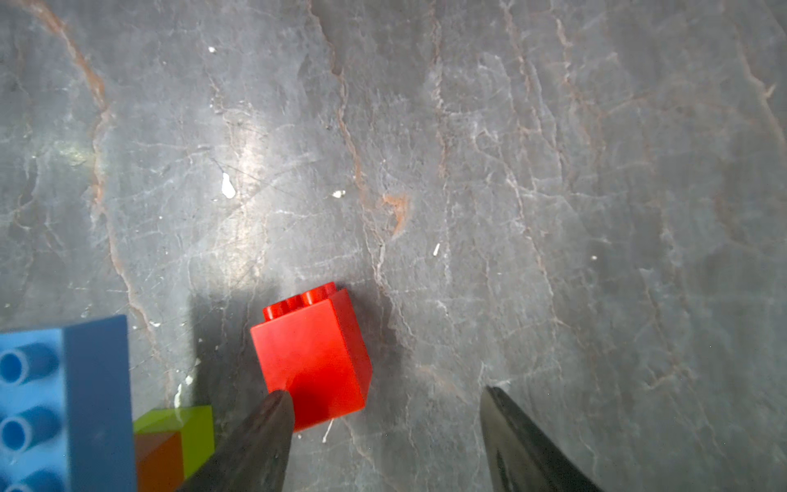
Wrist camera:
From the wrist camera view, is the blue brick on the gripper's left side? yes
